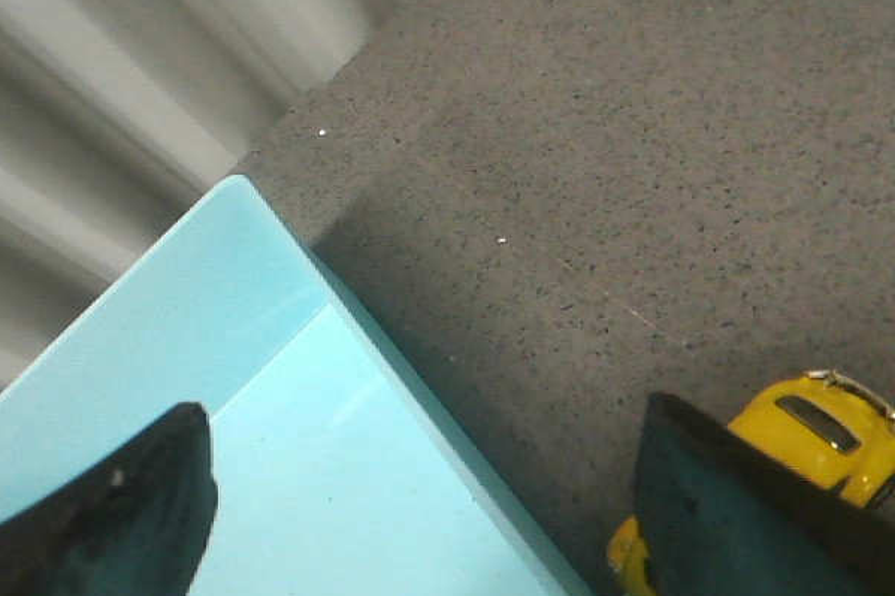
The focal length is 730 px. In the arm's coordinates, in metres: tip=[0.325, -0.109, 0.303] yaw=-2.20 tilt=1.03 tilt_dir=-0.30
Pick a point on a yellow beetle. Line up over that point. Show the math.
Yellow beetle: at (816, 421)
Spot straight below the gripper: (576, 592)
Error right in the image ≈ 0.066 m
Error up in the image ≈ 0.055 m
Image right, in the arm's axes = (cos(yaw), sin(yaw)) = (cos(-2.20), sin(-2.20)) = (-0.589, -0.808)
Image up, in the arm's axes = (-sin(yaw), cos(yaw)) = (0.808, -0.589)
Move = error right × image right + error up × image up = 0.066 × (-0.589, -0.808) + 0.055 × (0.808, -0.589) = (0.006, -0.086) m
Target = tip + move = (0.325, -0.109) + (0.006, -0.086) = (0.331, -0.195) m
Length of the move = √(0.006² + (-0.086)²) = 0.086 m
Already lined up (within 0.02 m)? 0.086 ≥ 0.02, so no
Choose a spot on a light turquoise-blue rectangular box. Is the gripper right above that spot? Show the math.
Light turquoise-blue rectangular box: at (372, 541)
Spot straight below the gripper: (576, 592)
Error right in the image ≈ -0.112 m
Error up in the image ≈ 0.045 m
Image right, in the arm's axes = (cos(yaw), sin(yaw)) = (cos(-2.20), sin(-2.20)) = (-0.589, -0.808)
Image up, in the arm's axes = (-sin(yaw), cos(yaw)) = (0.808, -0.589)
Move = error right × image right + error up × image up = -0.112 × (-0.589, -0.808) + 0.045 × (0.808, -0.589) = (0.102, 0.064) m
Target = tip + move = (0.325, -0.109) + (0.102, 0.064) = (0.427, -0.045) m
Length of the move = √(0.102² + 0.064²) = 0.120 m
Lined up (within 0.02 m)? 0.120 ≥ 0.02, so no
